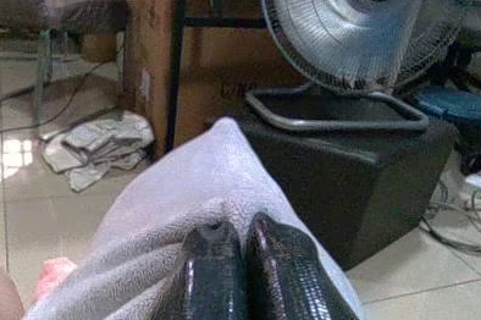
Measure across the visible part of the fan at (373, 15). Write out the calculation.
Real size ≈ 40.0 cm
Endpoints: (264, 15), (463, 15)
Apparent size = 463 - 264 = 199 px
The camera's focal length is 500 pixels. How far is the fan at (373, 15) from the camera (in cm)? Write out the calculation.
Distance = focal length * real size / apparent size = 500 * 40.0 / 199 = 100.5 cm
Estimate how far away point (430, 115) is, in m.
1.288
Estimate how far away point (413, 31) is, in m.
1.013
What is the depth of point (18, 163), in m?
1.399
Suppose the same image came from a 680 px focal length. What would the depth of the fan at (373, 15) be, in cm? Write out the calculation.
Distance = focal length * real size / apparent size = 680 * 40.0 / 199 = 136.7 cm
